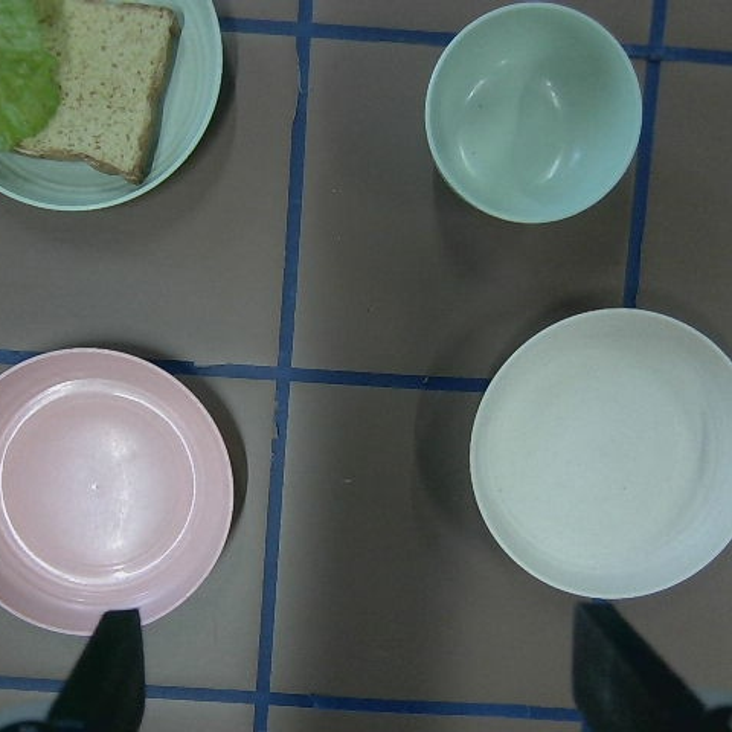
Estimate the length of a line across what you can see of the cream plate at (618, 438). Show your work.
Actual span ≈ 19.8 cm
Edge pixels: (615, 310), (615, 597)
Span in pixels = 597 - 310 = 287 px
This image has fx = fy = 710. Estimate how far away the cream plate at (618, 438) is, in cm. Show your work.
Depth = focal length · actual span / span in pixels = 710 · 19.8 / 287 = 49.0 cm
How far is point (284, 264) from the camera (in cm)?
50.0
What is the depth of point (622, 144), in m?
0.446
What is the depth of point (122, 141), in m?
0.467
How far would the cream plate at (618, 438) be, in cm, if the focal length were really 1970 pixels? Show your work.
Depth = focal length · actual span / span in pixels = 1970 · 19.8 / 287 = 135.9 cm
